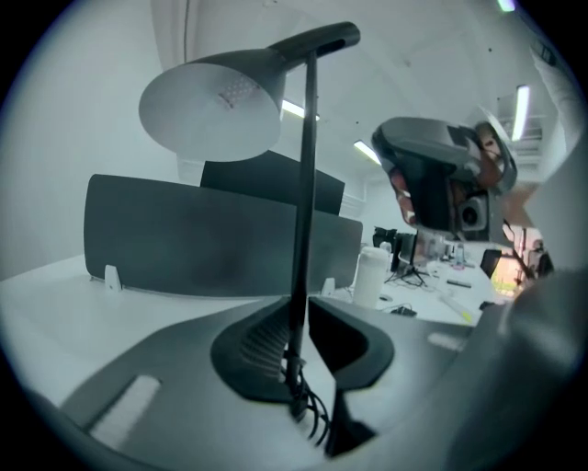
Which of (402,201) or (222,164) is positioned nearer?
(402,201)

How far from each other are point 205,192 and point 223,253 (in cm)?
14.0

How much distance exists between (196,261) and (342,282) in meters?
0.442

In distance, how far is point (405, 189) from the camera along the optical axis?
0.369 feet

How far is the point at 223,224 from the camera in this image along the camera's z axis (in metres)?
0.285

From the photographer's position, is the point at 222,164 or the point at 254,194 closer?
the point at 222,164

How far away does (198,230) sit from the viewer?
0.262 m

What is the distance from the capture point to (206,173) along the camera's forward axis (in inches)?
14.90

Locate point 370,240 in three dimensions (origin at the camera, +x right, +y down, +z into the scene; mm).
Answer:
(2433, 282, 4171)

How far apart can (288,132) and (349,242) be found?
12.062 feet

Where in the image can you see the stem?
(301, 229)

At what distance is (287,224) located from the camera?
1.155 feet

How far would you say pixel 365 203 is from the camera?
455.1 cm

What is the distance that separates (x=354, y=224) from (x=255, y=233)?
1.064ft

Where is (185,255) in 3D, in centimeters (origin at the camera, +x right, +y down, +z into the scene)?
(-24.2, 5.1, 25.3)

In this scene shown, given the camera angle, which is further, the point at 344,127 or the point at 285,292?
the point at 344,127

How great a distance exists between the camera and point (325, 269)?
417 millimetres

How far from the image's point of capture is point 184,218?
24.6cm
